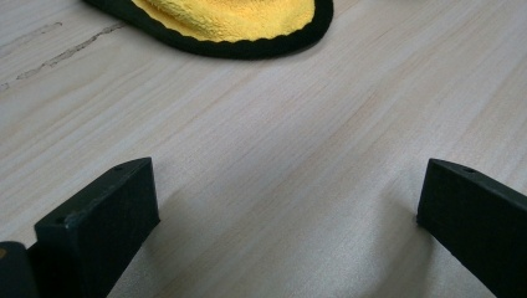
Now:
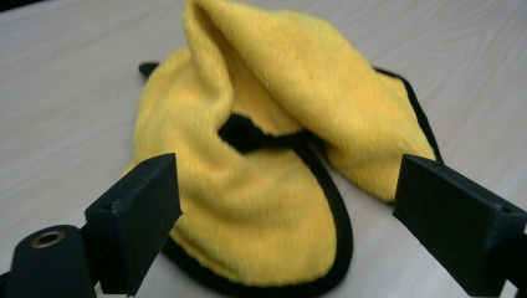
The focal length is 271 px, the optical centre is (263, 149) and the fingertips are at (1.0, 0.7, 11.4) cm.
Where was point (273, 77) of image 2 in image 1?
out of view
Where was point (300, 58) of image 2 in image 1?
out of view
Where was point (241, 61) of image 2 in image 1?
out of view
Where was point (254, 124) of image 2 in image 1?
out of view
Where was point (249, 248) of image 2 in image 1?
[218, 13]
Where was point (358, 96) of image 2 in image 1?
out of view
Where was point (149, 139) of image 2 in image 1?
out of view
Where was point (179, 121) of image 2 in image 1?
out of view
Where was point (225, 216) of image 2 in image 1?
out of view
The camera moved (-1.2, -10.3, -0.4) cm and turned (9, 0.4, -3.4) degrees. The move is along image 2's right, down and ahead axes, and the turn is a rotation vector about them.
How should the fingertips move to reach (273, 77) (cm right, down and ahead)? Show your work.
In image 1: out of view, so can't triangulate
Depth by eye ≈ 17.0 cm
Right of the camera = (x − centre x) × depth ÷ focal length = (273 − 263) × 17.0 ÷ 271 = 0.6 cm
Down from the camera = (y − centre y) × depth ÷ focal length = (77 − 149) × 17.0 ÷ 271 = -4.5 cm
From the fingertips = (right, down, depth) − fingertips = (0.6, -4.5, 17.0) − (1.0, 0.7, 11.4) = (-0.4, -5.2, 5.6) cm
If I closed now, would that point be between the fingertips? no
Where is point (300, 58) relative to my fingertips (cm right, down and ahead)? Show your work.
In image 1: out of view, so can't triangulate
Depth by eye ≈ 17.6 cm
Right of the camera = (x − centre x) × depth ÷ focal length = (300 − 263) × 17.6 ÷ 271 = 2.4 cm
Down from the camera = (y − centre y) × depth ÷ focal length = (58 − 149) × 17.6 ÷ 271 = -5.9 cm
From the fingertips = (right, down, depth) − fingertips = (2.4, -5.9, 17.6) − (1.0, 0.7, 11.4) = (1.4, -6.6, 6.2) cm
If I closed now, would that point be between the fingertips? no
